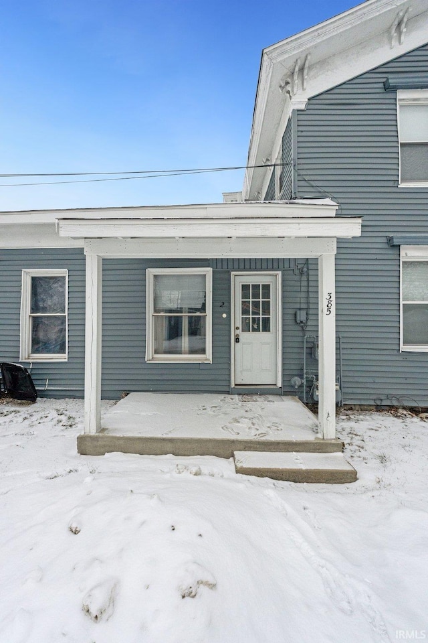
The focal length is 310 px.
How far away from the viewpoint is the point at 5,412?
194 inches

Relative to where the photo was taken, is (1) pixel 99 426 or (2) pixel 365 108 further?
(2) pixel 365 108

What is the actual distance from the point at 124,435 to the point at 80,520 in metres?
1.26

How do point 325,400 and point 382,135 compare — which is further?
point 382,135

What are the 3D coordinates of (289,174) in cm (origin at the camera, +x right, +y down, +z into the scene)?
(129, -249, 529)

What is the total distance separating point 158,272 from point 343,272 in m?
3.14

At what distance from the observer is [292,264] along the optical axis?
5.23 meters

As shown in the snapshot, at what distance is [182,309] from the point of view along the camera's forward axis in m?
5.55

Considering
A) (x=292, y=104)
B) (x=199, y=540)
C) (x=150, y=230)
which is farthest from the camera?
(x=292, y=104)

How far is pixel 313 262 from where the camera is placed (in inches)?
204

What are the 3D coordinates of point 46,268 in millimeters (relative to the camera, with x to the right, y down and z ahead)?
(-3050, -956, 5672)

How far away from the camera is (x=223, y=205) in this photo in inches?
155

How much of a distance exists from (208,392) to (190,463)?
232cm

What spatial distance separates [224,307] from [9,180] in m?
10.3

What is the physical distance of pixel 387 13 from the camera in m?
4.76

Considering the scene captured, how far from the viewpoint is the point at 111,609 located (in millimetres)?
1566

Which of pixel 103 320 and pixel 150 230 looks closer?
pixel 150 230

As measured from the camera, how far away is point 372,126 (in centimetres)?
516

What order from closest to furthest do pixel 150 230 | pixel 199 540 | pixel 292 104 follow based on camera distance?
1. pixel 199 540
2. pixel 150 230
3. pixel 292 104

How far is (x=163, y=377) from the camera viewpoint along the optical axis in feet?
17.9

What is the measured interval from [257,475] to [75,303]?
14.5 ft

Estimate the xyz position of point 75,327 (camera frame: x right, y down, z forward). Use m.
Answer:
(-2.53, 0.12, 5.67)

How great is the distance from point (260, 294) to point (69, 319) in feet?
11.5
